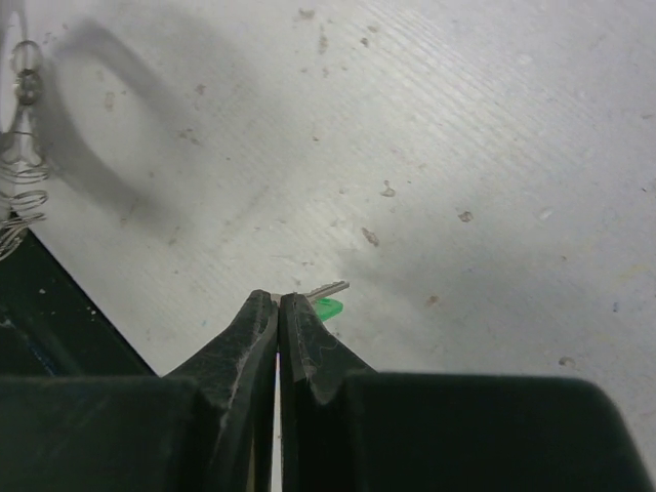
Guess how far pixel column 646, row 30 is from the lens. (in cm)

I'd estimate 18.4cm.

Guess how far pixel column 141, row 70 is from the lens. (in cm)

I'd estimate 24.5cm.

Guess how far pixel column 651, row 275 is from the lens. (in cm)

I'd estimate 19.4cm.

